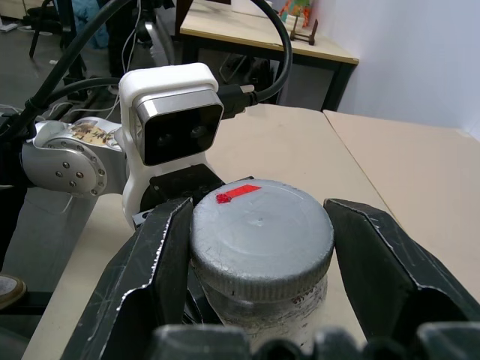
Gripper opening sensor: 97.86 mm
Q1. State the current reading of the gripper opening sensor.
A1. 97.86 mm

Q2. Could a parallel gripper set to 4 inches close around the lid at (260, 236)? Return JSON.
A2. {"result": true}

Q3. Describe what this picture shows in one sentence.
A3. A black gripper is around a jar with a grey lid at a light-coloured table, with another robot arm carrying a white-mounted camera beside it.

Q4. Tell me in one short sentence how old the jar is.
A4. The photo can't tell me the jar's age.

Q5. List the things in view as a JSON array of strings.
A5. ["jar with a grey lid", "red mark on the lid", "black gripper fingers", "camera on a white mount", "robot arm", "black cables", "light-coloured table", "desk in the background", "white wall"]

